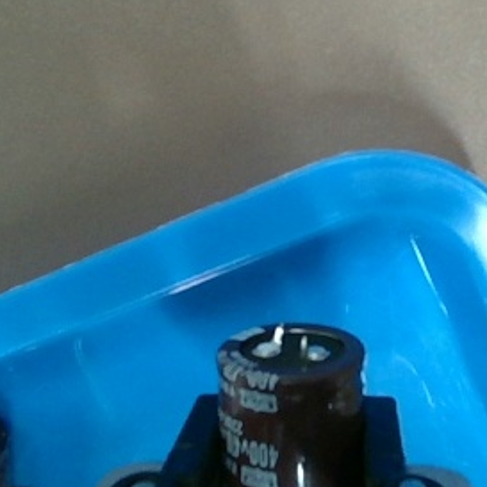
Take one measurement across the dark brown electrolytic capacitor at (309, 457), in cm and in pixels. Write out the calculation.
True size ≈ 2.8 cm
Endpoints: (223, 457), (364, 457)
Apparent size = 364 - 223 = 141 px
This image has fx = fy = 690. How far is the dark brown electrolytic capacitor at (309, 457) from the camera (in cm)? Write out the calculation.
Depth = focal length × true size / apparent size = 690 × 2.8 / 141 = 13.7 cm
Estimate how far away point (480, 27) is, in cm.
17.2
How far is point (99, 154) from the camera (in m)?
0.18
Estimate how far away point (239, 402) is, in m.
0.13
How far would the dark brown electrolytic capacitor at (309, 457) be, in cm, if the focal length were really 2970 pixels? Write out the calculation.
Depth = focal length × true size / apparent size = 2970 × 2.8 / 141 = 59.0 cm
